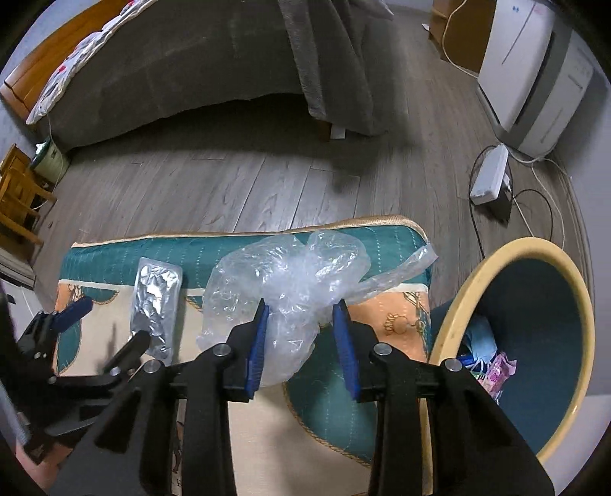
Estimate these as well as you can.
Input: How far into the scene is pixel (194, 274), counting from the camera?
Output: 19 cm.
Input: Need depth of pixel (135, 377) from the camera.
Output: It's roughly 6 cm from the lens.
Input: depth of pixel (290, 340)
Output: Maybe 12 cm.
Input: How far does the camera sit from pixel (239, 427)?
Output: Roughly 15 cm.
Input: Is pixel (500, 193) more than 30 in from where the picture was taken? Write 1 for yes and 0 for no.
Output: 0
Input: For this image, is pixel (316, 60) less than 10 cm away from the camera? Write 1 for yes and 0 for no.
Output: 0
